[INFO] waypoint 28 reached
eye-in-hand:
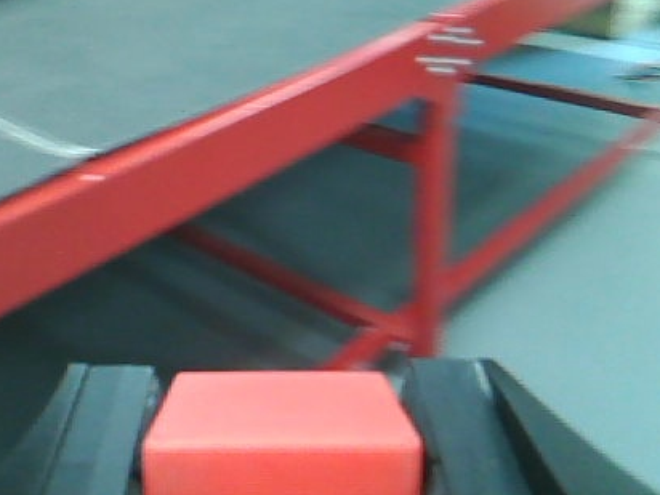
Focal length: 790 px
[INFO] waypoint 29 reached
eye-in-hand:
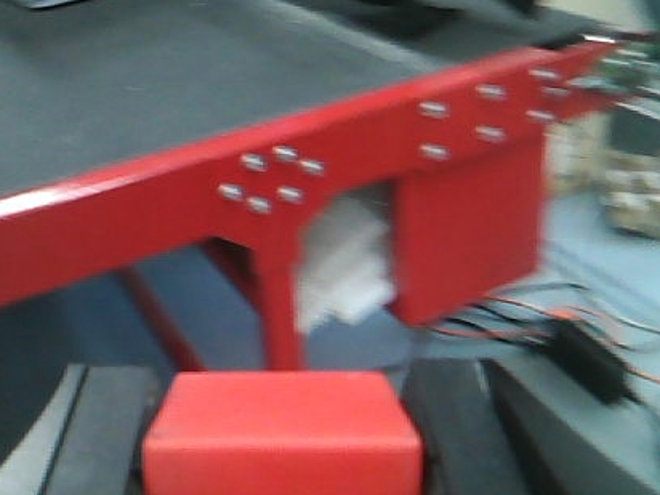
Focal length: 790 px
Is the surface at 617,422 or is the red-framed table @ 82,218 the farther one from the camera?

The surface at 617,422

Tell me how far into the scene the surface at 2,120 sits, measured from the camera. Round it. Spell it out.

Ninety-three centimetres

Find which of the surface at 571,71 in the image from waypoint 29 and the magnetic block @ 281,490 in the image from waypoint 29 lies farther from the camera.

The surface at 571,71 in the image from waypoint 29

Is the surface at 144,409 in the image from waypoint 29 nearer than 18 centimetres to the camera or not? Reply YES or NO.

YES

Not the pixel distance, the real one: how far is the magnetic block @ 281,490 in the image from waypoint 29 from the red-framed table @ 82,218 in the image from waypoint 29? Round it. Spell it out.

Seventy-two centimetres

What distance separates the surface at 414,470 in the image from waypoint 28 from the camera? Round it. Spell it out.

Ten centimetres

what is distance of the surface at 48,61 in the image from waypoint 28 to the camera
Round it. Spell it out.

One hundred seven centimetres

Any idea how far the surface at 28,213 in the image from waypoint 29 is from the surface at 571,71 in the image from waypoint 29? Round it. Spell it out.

Seventy centimetres

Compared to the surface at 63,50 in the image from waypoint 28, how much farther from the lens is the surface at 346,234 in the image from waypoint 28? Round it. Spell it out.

Ninety-six centimetres

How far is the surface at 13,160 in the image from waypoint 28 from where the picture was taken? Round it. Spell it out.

Eighty-one centimetres

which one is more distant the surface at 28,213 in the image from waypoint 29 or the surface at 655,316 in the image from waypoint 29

The surface at 655,316 in the image from waypoint 29

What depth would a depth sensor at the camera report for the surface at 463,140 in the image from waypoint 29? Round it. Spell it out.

One hundred centimetres

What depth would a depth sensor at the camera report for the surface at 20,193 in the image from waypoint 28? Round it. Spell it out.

Seventy-five centimetres

